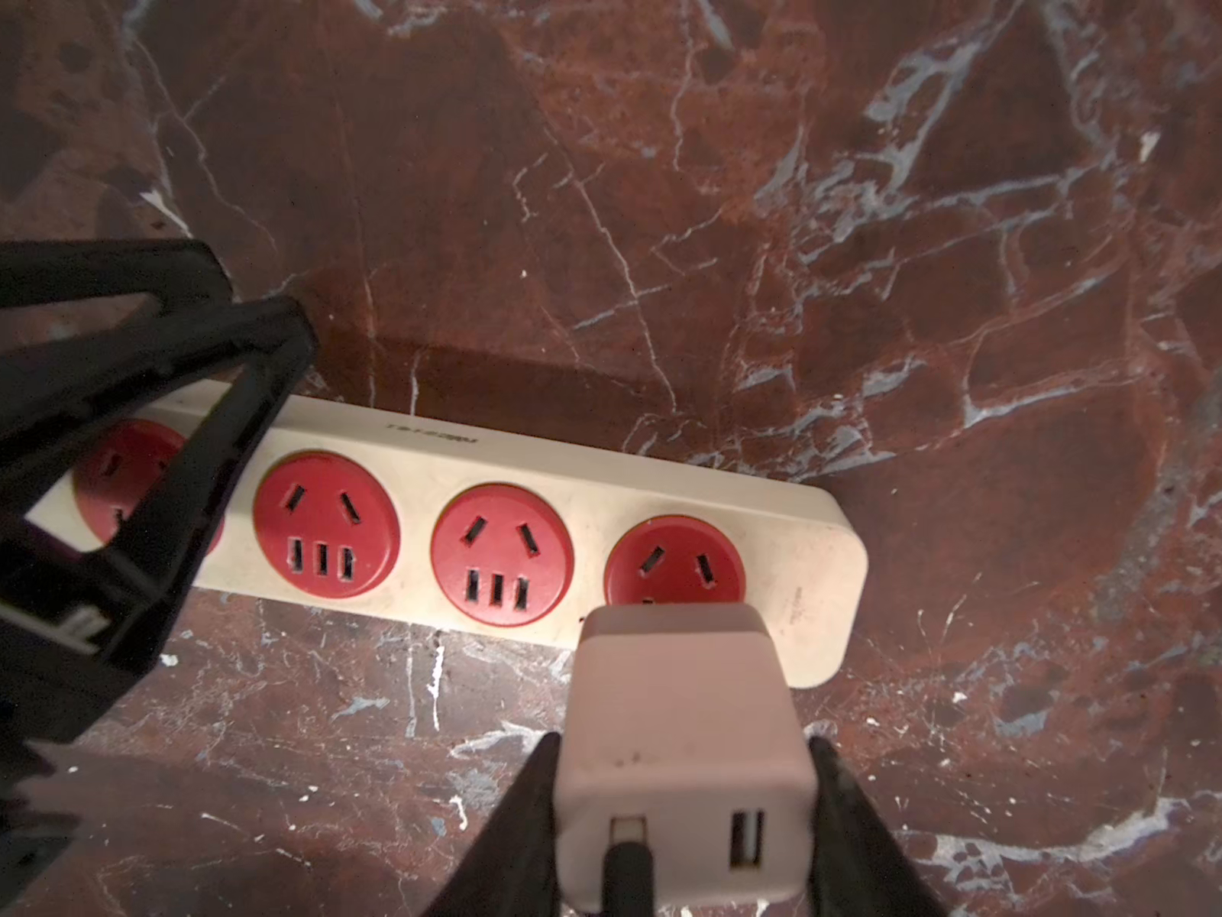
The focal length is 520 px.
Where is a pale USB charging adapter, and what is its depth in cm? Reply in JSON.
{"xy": [683, 772], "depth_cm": 7.8}
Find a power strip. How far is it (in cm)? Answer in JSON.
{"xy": [785, 526], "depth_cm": 13.0}
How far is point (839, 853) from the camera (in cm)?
7.1
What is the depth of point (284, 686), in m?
0.18
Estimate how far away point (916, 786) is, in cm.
18.4
